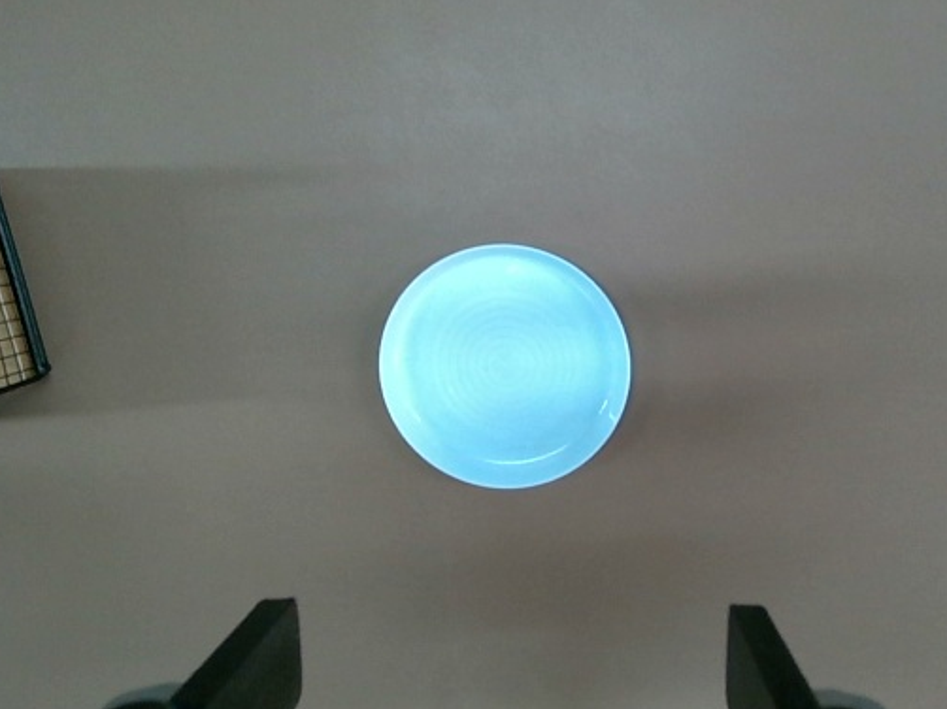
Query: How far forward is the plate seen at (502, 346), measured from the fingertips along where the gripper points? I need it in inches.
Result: Roughly 16 in ahead of the tips.
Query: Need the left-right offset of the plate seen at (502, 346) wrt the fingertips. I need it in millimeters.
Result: Something like 36 mm to the left.
